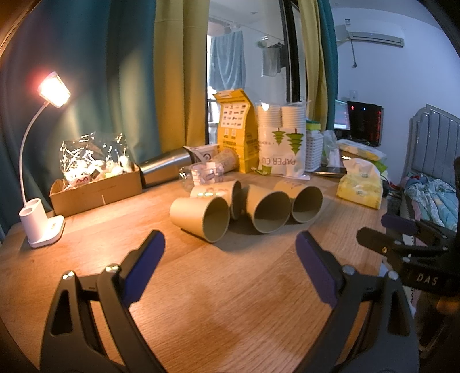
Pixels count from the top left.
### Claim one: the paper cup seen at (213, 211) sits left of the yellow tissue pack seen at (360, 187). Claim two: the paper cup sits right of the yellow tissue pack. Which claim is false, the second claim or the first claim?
The second claim.

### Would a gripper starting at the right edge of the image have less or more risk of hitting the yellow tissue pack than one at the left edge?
More.

